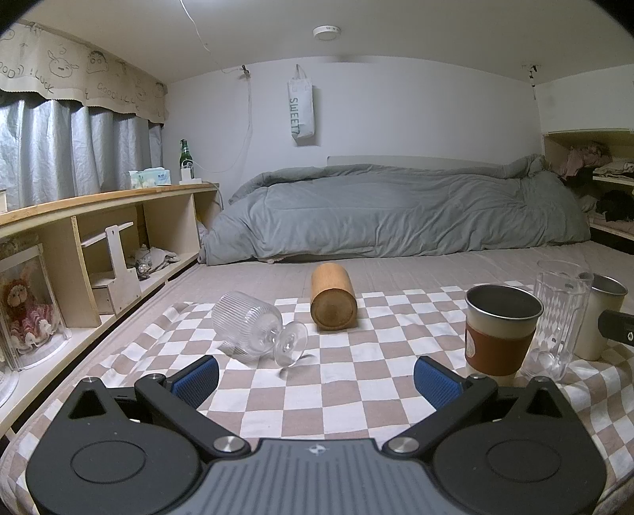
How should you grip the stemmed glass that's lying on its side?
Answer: Gently, since it could break.
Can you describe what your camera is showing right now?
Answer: My gripper is open over a checked cloth with several cups and glasses on it, in a room with a grey quilt along the back wall and wooden shelves to the left.
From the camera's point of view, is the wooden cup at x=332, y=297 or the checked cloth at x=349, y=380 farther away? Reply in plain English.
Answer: The wooden cup is the farther one.
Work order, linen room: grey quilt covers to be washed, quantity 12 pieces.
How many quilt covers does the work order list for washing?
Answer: The work order lists 12 pieces.
